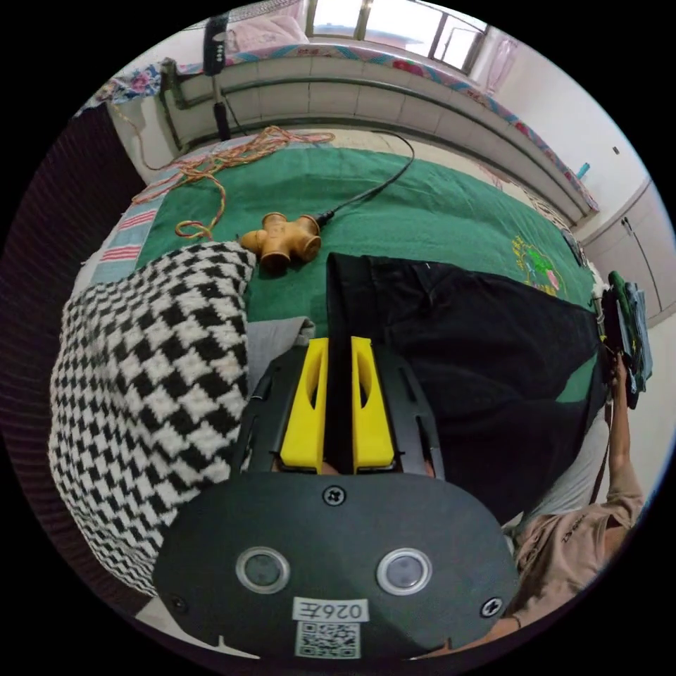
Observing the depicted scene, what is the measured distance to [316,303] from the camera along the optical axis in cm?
24.4

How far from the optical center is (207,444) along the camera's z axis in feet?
0.275

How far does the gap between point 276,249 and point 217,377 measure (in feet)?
0.606

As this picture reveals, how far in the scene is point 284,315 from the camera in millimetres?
235

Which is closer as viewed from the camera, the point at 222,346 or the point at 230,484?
the point at 230,484

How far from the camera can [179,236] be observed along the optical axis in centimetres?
24.3

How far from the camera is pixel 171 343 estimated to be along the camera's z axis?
0.287 feet

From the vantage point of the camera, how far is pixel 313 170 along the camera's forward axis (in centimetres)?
29.2

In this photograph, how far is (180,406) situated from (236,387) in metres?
0.035

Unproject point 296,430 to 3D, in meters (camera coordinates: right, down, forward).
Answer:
(-0.017, 0.033, 0.070)

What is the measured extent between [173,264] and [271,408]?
149 millimetres

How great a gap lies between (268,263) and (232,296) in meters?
0.131

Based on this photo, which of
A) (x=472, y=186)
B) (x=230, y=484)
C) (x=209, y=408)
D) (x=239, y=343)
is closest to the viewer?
(x=230, y=484)

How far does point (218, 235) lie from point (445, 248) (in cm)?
38.1

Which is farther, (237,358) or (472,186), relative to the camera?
(472,186)

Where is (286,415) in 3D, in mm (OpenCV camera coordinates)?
(-22, 29, 75)

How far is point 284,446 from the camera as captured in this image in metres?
0.065

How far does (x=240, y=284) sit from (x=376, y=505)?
17.4 cm

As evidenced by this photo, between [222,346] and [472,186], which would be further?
[472,186]

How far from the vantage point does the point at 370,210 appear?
29.8cm

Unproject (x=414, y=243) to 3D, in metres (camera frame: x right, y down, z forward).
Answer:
(0.119, -0.163, 0.285)

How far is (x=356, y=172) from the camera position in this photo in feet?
0.982

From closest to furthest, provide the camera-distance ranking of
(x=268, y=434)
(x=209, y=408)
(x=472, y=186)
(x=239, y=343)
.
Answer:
1. (x=268, y=434)
2. (x=209, y=408)
3. (x=239, y=343)
4. (x=472, y=186)
